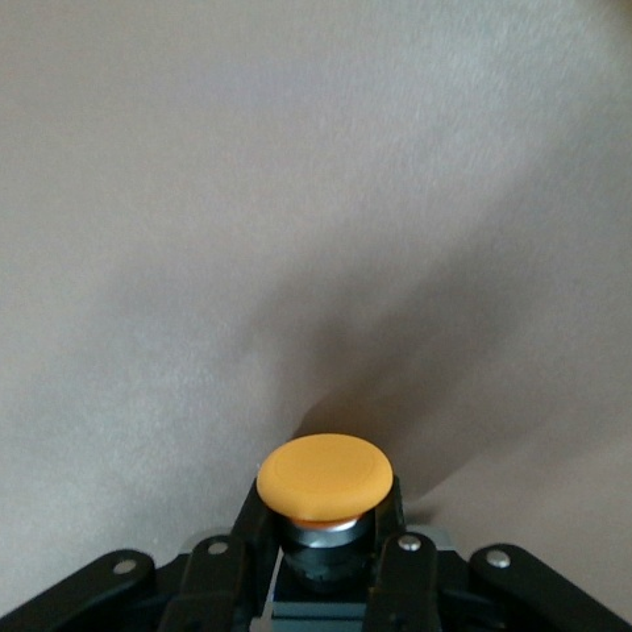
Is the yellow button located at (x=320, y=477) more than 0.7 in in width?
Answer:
yep
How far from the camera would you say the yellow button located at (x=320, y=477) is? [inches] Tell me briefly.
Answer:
The yellow button located at (x=320, y=477) appears at a camera distance of 5.7 in.
